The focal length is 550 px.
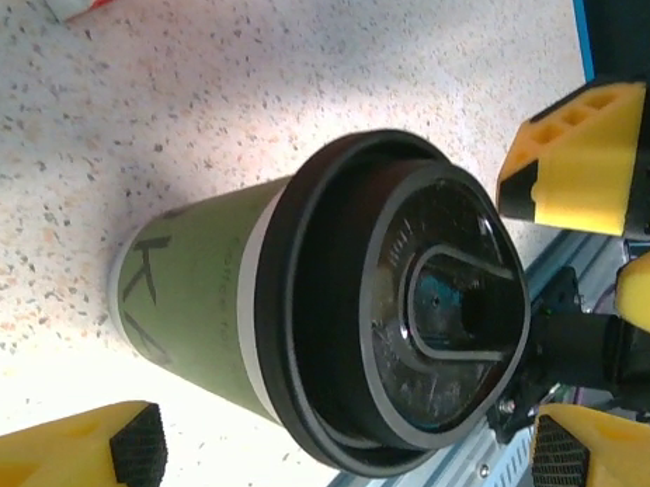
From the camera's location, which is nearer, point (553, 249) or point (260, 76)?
point (260, 76)

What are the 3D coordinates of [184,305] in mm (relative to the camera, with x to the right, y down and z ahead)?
(-39, 17, 154)

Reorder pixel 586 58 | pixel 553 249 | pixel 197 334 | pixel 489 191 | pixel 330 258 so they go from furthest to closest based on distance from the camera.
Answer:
pixel 586 58 → pixel 553 249 → pixel 489 191 → pixel 197 334 → pixel 330 258

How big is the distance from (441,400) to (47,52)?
0.571ft

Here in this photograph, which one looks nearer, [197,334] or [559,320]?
[197,334]

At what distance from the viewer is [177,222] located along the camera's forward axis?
182 mm

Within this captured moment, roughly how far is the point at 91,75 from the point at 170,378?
0.122m

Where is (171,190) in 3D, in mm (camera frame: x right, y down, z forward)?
(-63, -22, 227)

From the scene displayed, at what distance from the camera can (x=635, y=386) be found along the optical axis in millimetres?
392

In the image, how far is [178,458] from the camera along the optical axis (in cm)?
22.7

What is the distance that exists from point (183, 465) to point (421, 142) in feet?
0.547

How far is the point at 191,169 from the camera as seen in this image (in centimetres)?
23.3

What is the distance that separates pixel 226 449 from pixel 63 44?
0.582 ft

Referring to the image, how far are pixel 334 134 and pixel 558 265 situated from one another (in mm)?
332

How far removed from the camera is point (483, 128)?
1.389ft

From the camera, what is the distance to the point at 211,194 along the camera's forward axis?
240 mm

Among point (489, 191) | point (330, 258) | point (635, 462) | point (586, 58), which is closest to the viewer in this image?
point (635, 462)

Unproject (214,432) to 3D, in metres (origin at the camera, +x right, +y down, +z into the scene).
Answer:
(-0.048, 0.082, 0.239)

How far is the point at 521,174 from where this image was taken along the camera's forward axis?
7.46 inches

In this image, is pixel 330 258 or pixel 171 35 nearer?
pixel 330 258

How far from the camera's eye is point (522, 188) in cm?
19.2

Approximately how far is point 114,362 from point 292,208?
0.400ft

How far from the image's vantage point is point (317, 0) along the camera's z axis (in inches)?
11.44
